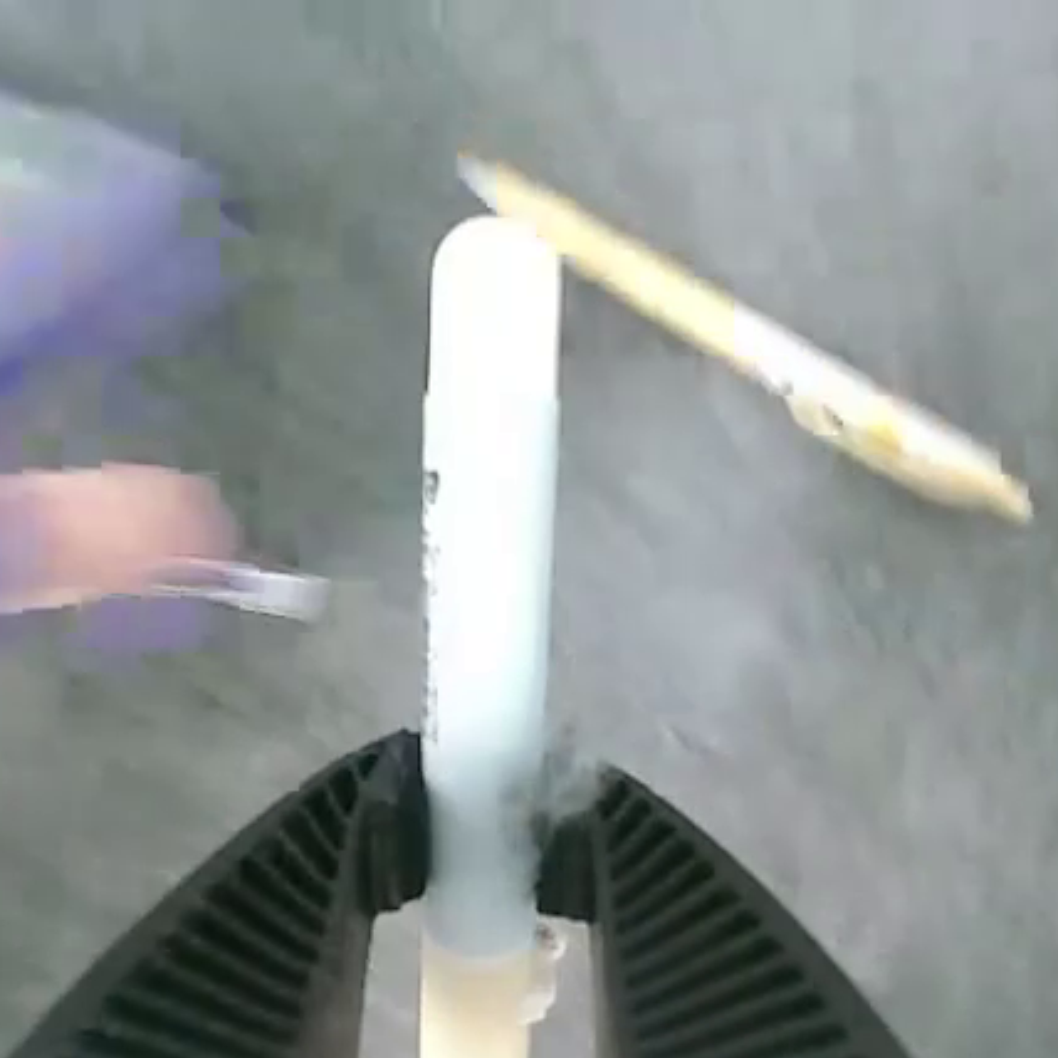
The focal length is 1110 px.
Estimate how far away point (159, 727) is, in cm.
26.5
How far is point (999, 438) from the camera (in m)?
0.264
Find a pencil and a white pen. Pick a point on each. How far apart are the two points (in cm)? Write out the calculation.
Pencil: at (760, 349), depth ≈ 25.7 cm
White pen: at (490, 495), depth ≈ 12.0 cm
Offset in the image plane ≈ 7.1 cm
Depth offset = 25.7 − 12.0 = 13.7 cm
Total distance = √(offset in the image plane² + depth offset²) = √(7.1² + 13.7²) = 15.4 cm
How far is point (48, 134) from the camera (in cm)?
25.7
